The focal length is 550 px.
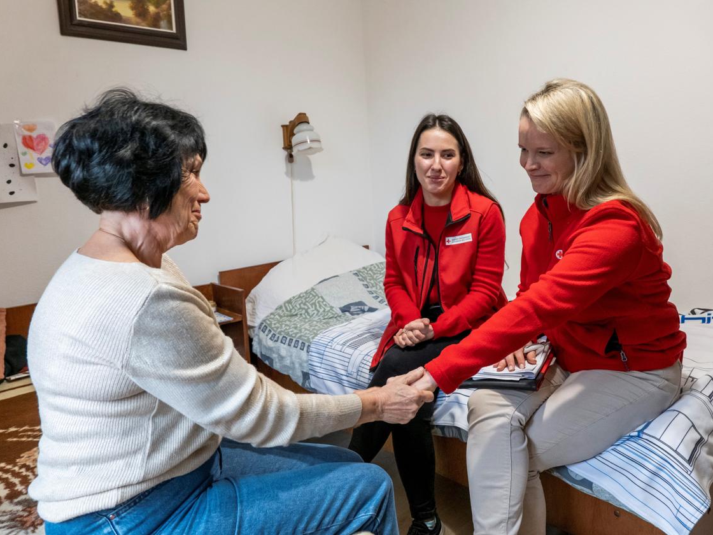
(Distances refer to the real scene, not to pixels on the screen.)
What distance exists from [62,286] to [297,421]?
1.68ft

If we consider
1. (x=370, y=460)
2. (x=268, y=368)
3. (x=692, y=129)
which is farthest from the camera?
(x=268, y=368)

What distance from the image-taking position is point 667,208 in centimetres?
248

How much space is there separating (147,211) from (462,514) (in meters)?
1.48

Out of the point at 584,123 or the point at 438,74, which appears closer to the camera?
the point at 584,123

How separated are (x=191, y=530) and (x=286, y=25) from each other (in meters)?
2.90

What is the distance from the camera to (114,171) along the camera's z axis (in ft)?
3.36

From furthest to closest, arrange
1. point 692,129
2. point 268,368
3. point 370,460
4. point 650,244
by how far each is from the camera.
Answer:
point 268,368 > point 692,129 > point 370,460 > point 650,244

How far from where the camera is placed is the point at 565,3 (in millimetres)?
2624

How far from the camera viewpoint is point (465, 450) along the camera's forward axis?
1850 millimetres

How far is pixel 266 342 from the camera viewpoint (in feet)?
8.68

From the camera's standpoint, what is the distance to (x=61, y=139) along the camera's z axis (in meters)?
1.08

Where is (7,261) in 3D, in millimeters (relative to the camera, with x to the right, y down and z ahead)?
(-1528, -27, 2409)

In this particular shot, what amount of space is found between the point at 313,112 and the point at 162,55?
956 millimetres

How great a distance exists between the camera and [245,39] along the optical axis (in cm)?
305

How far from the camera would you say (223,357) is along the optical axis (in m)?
1.02

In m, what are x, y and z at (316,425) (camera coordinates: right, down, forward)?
(-0.08, 0.33, 1.14)

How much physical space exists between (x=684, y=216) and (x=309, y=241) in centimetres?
200

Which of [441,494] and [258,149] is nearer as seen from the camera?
[441,494]

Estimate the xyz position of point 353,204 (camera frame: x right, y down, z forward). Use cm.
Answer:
(-2, -42, 367)

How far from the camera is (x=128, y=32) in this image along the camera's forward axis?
2630 mm

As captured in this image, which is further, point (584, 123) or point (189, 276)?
point (189, 276)

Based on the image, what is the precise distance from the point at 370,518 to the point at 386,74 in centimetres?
296
